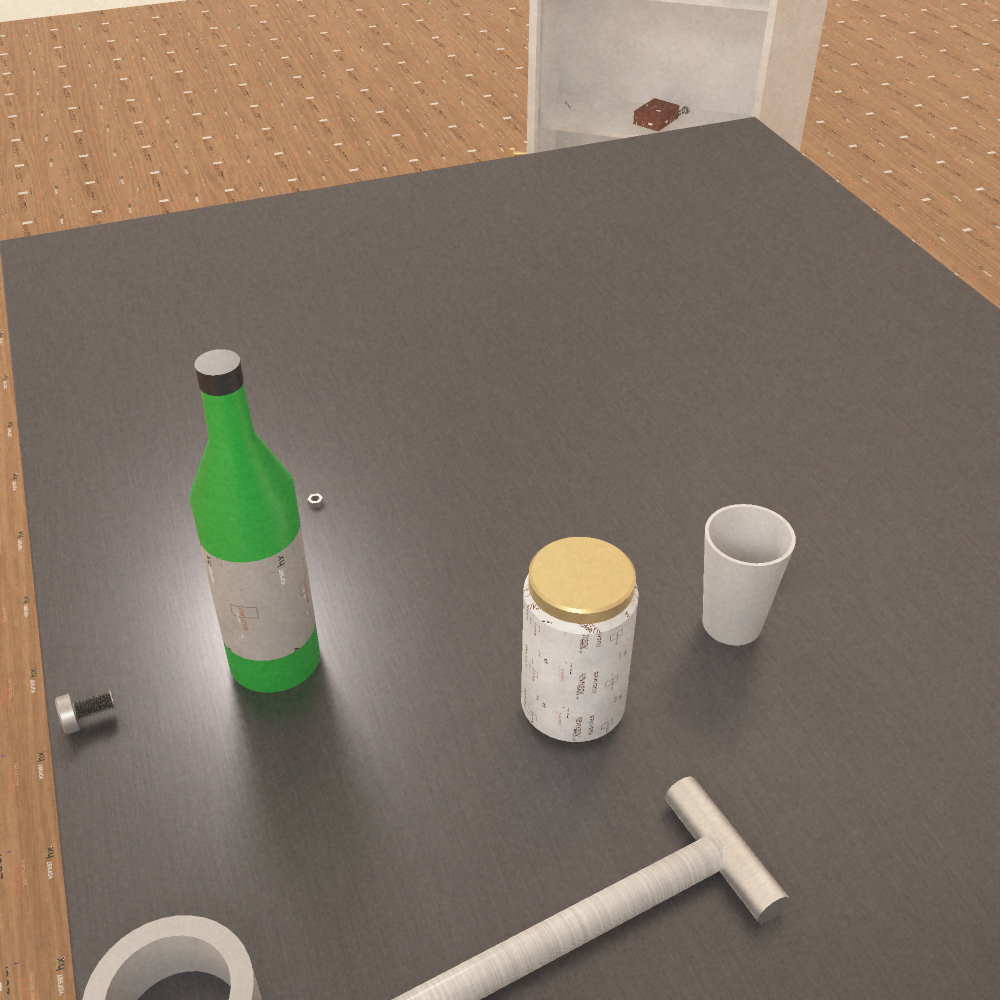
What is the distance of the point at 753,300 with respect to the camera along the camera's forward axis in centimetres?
139.0

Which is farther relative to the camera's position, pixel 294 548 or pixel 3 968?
pixel 3 968

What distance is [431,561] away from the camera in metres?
1.059

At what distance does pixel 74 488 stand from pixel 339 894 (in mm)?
527

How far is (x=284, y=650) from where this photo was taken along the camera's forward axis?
0.918 metres

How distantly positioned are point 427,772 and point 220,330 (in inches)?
26.10

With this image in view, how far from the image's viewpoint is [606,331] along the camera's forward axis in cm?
134.0

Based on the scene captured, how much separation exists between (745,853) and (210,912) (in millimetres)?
374

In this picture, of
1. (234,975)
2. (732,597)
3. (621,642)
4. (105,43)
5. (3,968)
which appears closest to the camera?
(234,975)

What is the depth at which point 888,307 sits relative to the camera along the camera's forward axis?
138.0 cm

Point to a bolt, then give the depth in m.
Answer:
(80, 709), 0.908 m

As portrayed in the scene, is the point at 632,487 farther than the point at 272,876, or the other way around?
the point at 632,487

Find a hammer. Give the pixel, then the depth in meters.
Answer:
(622,902), 0.782 meters

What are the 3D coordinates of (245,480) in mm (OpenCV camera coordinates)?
(-179, -14, 812)

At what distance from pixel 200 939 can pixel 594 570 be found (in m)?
0.360

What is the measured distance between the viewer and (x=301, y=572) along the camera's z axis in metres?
0.891

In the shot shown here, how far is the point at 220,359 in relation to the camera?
0.775 meters

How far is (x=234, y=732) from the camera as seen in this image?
915mm

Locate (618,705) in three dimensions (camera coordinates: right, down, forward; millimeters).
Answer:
(92, 159, 897)
